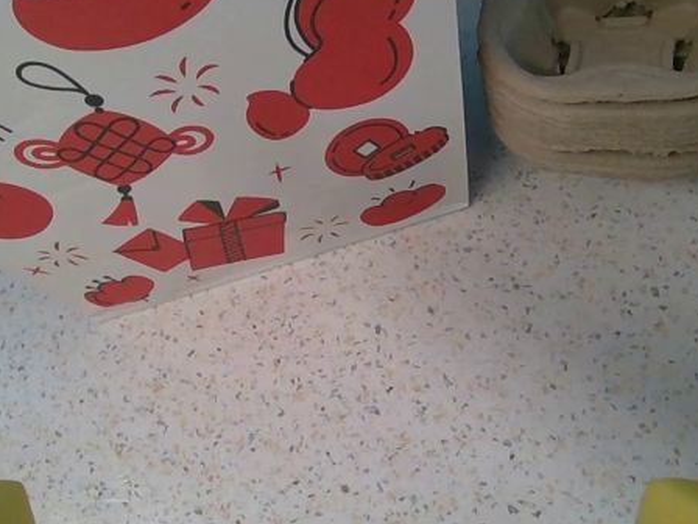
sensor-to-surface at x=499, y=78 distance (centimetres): 23
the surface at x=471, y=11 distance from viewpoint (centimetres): 35
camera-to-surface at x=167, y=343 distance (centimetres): 31
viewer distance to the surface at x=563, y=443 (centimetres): 26
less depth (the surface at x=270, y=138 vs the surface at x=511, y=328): surface at x=270, y=138
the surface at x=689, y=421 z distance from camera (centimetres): 25
